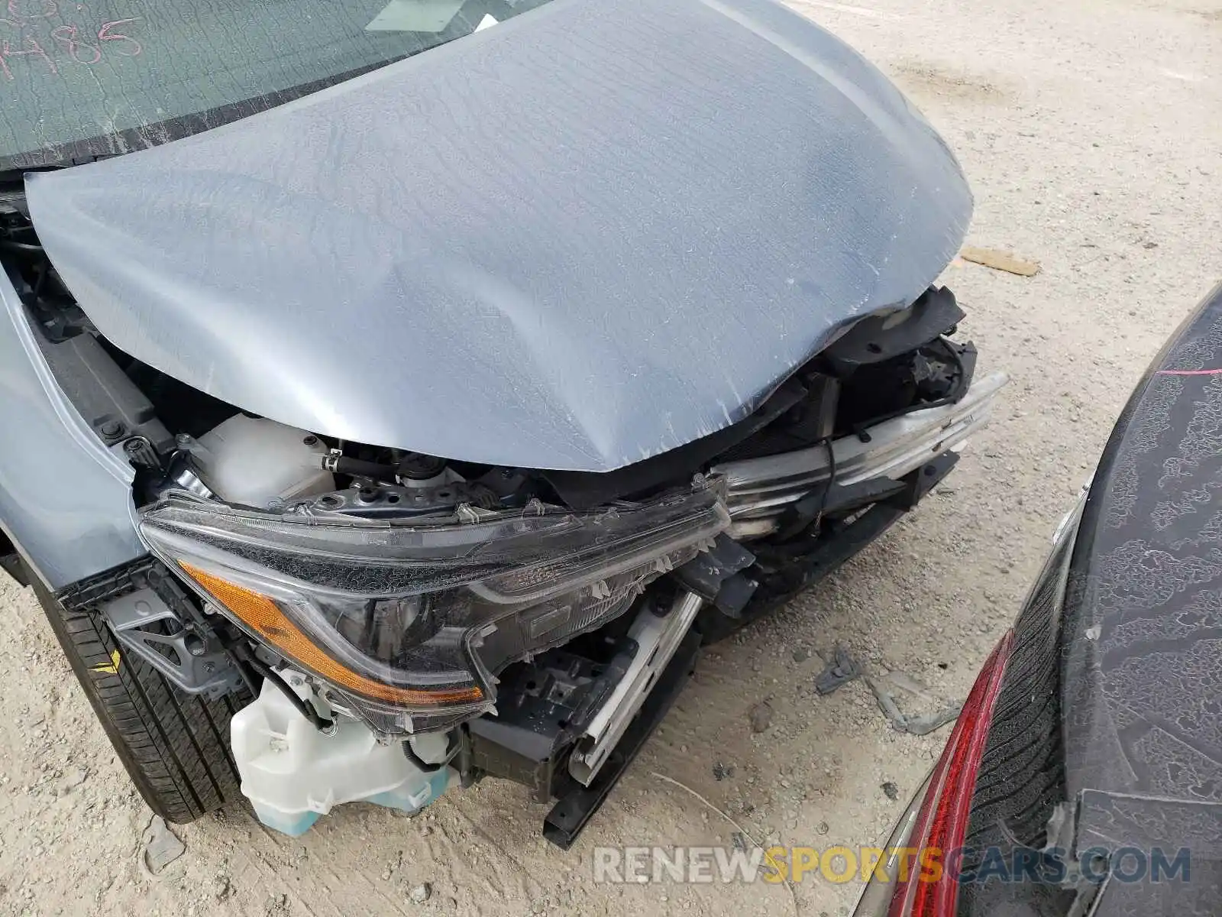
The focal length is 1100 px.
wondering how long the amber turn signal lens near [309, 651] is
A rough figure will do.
0.3 m
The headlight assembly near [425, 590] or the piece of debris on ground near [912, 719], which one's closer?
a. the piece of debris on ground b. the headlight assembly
b
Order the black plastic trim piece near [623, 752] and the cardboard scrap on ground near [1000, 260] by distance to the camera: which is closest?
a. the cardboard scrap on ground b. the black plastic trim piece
b
